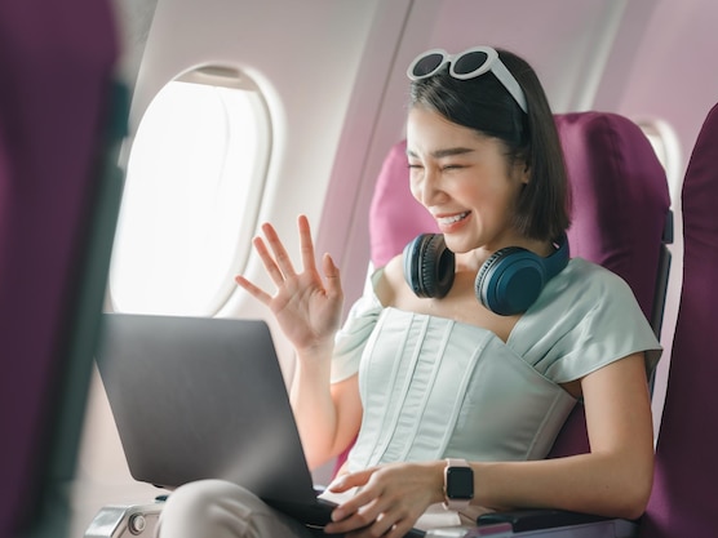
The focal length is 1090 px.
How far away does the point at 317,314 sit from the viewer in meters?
2.14

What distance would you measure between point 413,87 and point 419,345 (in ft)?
1.64

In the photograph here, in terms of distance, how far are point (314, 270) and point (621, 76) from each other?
1.79m

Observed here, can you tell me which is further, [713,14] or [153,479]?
[713,14]

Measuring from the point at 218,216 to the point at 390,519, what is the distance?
1459mm

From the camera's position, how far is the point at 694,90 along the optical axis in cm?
370

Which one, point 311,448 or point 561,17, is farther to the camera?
point 561,17

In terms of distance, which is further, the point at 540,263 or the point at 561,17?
the point at 561,17

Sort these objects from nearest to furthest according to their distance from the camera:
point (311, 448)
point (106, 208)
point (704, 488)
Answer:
point (106, 208) → point (704, 488) → point (311, 448)

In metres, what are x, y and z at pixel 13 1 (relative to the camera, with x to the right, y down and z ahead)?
(-0.13, -0.10, 0.41)

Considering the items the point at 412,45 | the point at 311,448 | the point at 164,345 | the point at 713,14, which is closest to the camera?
the point at 164,345

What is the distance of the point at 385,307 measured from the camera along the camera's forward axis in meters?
2.27

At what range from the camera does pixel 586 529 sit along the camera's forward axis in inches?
69.4

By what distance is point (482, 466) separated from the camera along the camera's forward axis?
170 centimetres

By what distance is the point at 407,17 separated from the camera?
113 inches

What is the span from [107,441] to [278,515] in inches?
46.4

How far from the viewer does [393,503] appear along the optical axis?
1612mm

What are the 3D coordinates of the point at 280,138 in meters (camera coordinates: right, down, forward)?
(-0.20, -0.34, 2.82)

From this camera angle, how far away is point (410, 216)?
2.54m

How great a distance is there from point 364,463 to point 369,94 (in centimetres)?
119

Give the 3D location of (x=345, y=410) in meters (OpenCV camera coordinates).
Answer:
(-0.03, 0.30, 2.27)

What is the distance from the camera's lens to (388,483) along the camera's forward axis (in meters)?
1.62

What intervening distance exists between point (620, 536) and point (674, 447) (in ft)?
0.64
